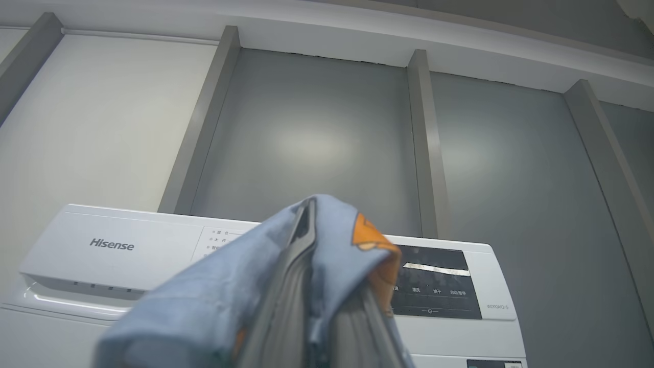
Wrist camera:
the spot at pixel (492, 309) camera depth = 285 mm
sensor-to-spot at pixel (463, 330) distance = 272 mm
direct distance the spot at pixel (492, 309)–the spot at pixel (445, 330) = 66 mm
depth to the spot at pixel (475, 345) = 265 mm
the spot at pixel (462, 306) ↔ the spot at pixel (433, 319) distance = 40 mm
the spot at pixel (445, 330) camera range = 270 mm
